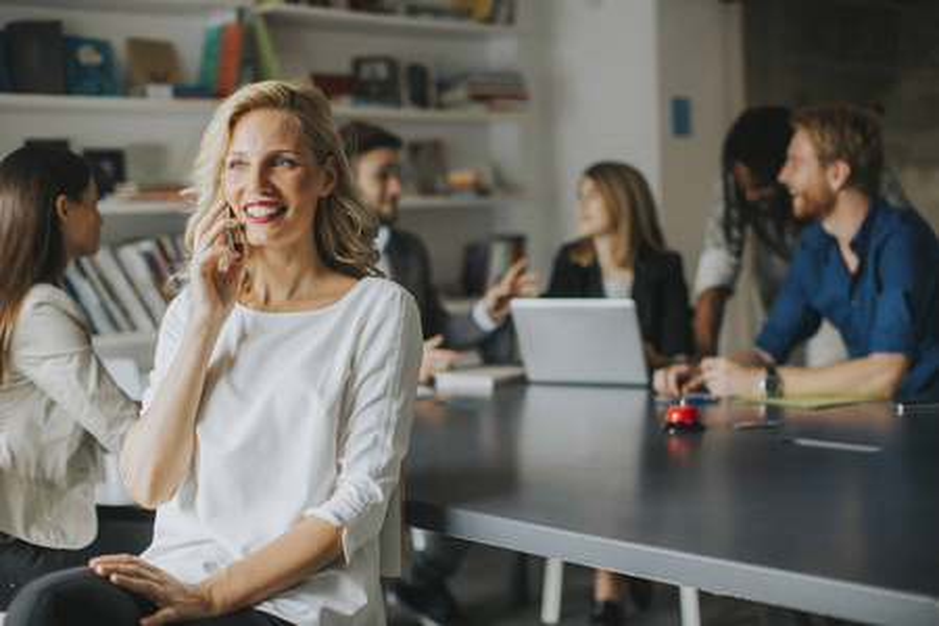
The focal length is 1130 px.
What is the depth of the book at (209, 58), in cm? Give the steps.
Opposite edges: (217, 25), (210, 92)
Real span ≈ 24.9 cm
Apparent span = √((217 − 210)² + (92 − 25)²) = 67 px
Depth = focal length × real span ÷ apparent span = 1130 × 24.9 ÷ 67 = 420.0 cm
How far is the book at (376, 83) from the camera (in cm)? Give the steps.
Opposite edges: (376, 55), (376, 104)
Real span ≈ 20.6 cm
Apparent span = 104 − 55 = 49 px
Depth = focal length × real span ÷ apparent span = 1130 × 20.6 ÷ 49 = 475.1 cm
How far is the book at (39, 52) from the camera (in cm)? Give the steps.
Opposite edges: (35, 20), (35, 93)
Real span ≈ 24.7 cm
Apparent span = 93 − 20 = 73 px
Depth = focal length × real span ÷ apparent span = 1130 × 24.7 ÷ 73 = 382.3 cm
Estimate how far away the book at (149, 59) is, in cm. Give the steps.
Opposite edges: (129, 63), (178, 63)
Real span ≈ 18.1 cm
Apparent span = 178 − 129 = 49 px
Depth = focal length × real span ÷ apparent span = 1130 × 18.1 ÷ 49 = 417.4 cm
